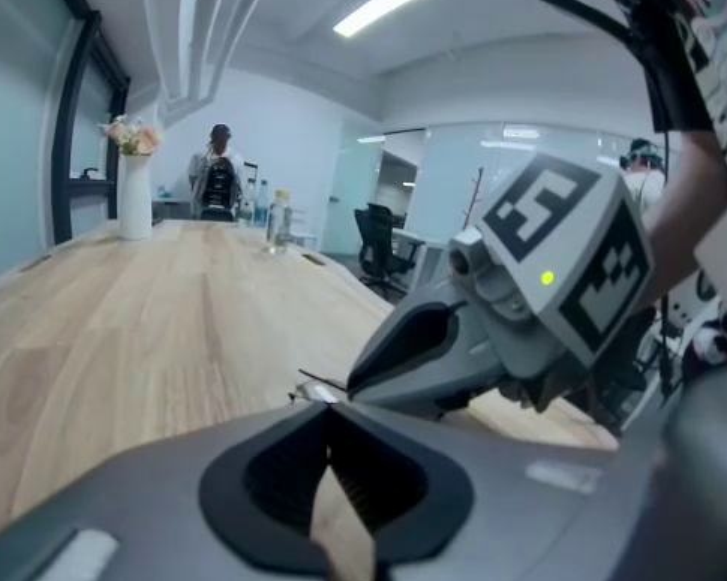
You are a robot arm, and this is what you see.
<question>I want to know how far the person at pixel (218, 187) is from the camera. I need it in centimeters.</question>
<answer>~169.8 cm</answer>
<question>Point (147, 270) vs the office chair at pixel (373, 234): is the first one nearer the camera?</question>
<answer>Yes</answer>
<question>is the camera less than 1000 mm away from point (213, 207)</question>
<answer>No</answer>
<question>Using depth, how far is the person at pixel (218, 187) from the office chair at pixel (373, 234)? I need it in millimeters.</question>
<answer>~1623 mm</answer>
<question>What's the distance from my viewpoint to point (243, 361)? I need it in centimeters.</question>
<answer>~19.0 cm</answer>
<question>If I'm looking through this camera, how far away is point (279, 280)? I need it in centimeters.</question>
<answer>~41.2 cm</answer>
